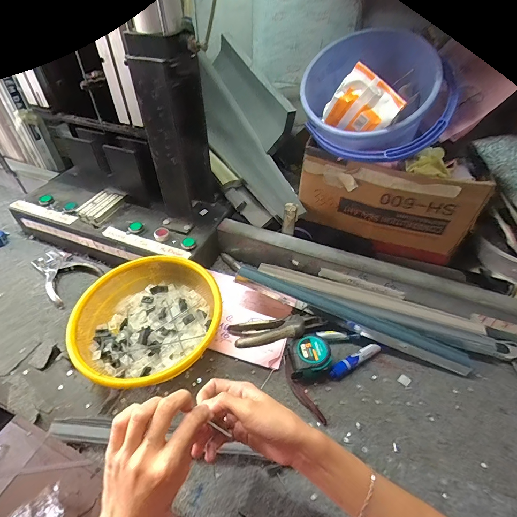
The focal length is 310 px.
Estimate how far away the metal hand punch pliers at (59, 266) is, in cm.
63.6
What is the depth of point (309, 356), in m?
0.484
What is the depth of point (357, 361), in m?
0.503
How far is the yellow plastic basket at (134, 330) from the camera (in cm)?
51.5
